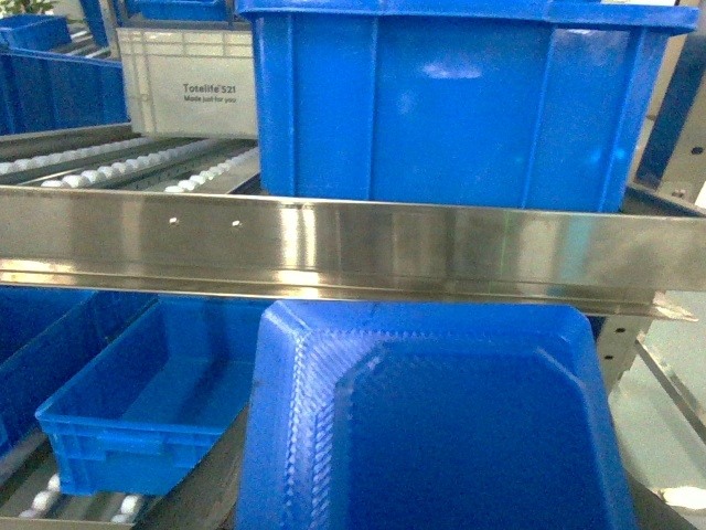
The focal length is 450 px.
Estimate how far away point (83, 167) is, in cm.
78.2
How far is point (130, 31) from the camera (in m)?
0.941
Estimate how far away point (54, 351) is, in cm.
92.4
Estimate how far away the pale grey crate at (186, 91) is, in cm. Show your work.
Real size ~ 21.8 cm
Edge pixels: (186, 29), (186, 135)
Size in pixels = 135 - 29 = 106 px
Distance from the camera = focal length * real size / size in pixels = 450 * 21.8 / 106 = 92.5 cm
